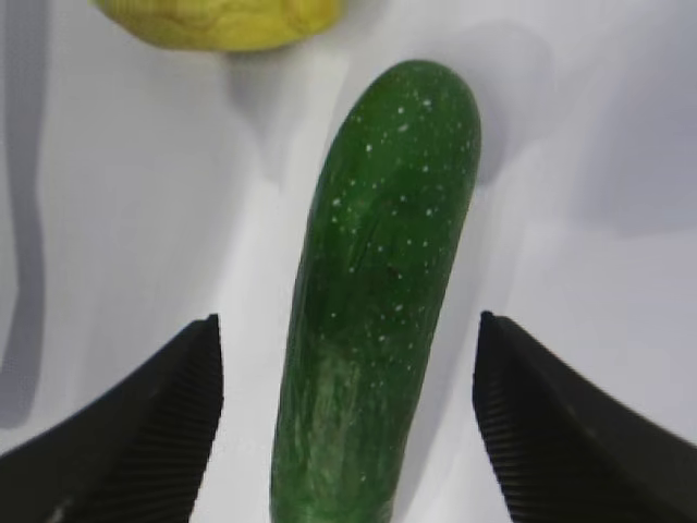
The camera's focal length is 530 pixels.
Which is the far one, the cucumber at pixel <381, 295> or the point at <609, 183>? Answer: the point at <609, 183>
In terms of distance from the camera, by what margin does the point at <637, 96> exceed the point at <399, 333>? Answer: approximately 0.9 inches
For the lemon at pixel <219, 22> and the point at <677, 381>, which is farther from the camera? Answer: the point at <677, 381>
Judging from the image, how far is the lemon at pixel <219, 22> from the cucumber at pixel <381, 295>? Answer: approximately 3.2 inches
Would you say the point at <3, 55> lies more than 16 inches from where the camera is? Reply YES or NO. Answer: NO
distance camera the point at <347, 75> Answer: approximately 6.8 inches
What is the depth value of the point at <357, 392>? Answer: approximately 5.9 inches
